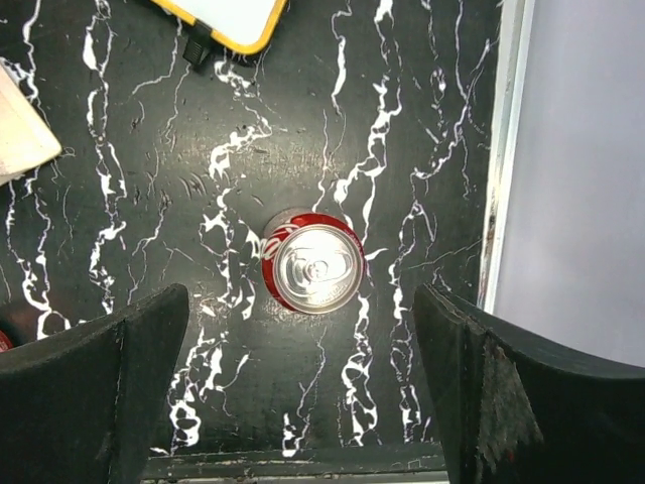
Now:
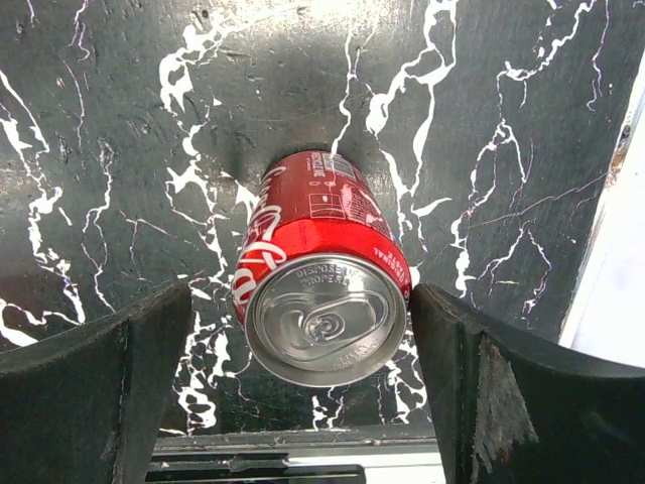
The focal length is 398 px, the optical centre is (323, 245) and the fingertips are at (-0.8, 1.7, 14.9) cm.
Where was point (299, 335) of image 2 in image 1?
[303, 277]
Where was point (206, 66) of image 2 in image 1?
[240, 154]
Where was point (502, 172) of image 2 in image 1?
[418, 234]
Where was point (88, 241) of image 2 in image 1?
[133, 263]
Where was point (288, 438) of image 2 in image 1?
[257, 471]
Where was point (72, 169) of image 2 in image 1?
[138, 210]
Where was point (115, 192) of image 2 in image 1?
[163, 227]
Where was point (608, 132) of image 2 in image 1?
[478, 213]
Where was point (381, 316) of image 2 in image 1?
[349, 267]
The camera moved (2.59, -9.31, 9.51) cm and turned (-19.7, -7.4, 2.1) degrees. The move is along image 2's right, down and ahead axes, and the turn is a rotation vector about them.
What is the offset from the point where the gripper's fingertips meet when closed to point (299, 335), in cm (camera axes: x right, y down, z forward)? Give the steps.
Match in image 1: (303, 277)
Lens distortion: small
Corrected for the turn = (303, 277) rotated by (19.7, 7.4, -2.1) degrees = (354, 137)
Parallax in y = 137 − 335 = -198 px
Pixels from centre = 137 − 245 = -108 px
Depth = (focal length × move down − pixels from centre × move ahead) ÷ parallax = (398 × (-9.31) − (-108) × 9.51) ÷ (-198) = (-3705.38 − (-1027.08)) ÷ (-198) = -2678.3 ÷ (-198) = 13.5 cm
Right of the camera = (x − centre x) × depth ÷ focal length = (299 − 323) × 13.5 ÷ 398 = -0.8 cm
Down from the camera = (y − centre y) × depth ÷ focal length = (335 − 245) × 13.5 ÷ 398 = 3.1 cm
From the fingertips = (right, down, depth) − fingertips = (-0.8, 3.1, 13.5) − (-0.8, 1.7, 14.9) = (0.0, 1.4, -1.4) cm
Would the fingertips close on that exact spot? yes
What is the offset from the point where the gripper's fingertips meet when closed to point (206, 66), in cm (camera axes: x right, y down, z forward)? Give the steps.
Match in image 1: (240, 154)
Lens distortion: small
Corrected for the turn = (240, 154) rotated by (19.7, 7.4, -2.1) degrees = (278, -3)
Parallax in x = 278 − 206 = 72 px
Pixels from centre = 278 − 323 = -45 px
Depth = (focal length × move right − pixels from centre × move ahead) ÷ parallax = (398 × 2.59 − (-45) × 9.51) ÷ 72 = (1030.82 − (-427.95)) ÷ 72 = 1458.77 ÷ 72 = 20.3 cm
Right of the camera ≈ -6.0 cm
Down from the camera ≈ -9.3 cm
From the fingertips = (right, down, depth) − fingertips = (-6.0, -9.3, 20.3) − (-0.8, 1.7, 14.9) = (-5.2, -11.0, 5.4) cm
Would the fingertips close on that exact spot? no
